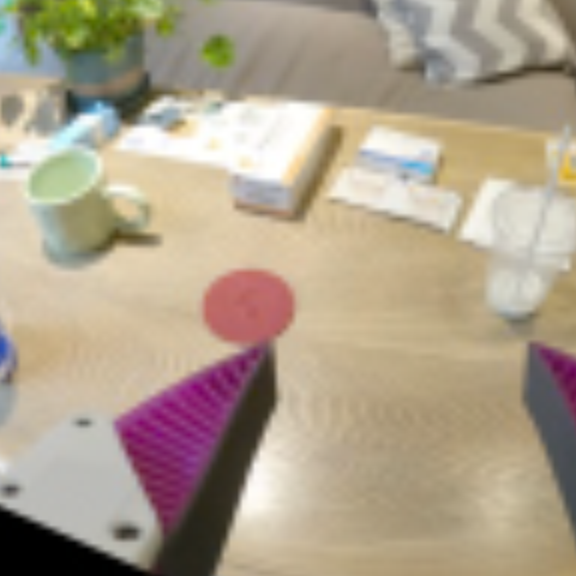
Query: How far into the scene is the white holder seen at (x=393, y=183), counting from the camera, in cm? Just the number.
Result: 61.5
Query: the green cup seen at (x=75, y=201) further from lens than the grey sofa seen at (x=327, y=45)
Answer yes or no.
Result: no
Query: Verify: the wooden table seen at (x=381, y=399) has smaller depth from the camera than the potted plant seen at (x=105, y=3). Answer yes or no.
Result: yes
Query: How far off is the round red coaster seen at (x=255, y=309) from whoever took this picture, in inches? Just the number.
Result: 20.3
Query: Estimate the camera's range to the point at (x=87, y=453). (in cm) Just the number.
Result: 10.0
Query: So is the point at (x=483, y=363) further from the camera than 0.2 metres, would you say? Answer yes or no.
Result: yes
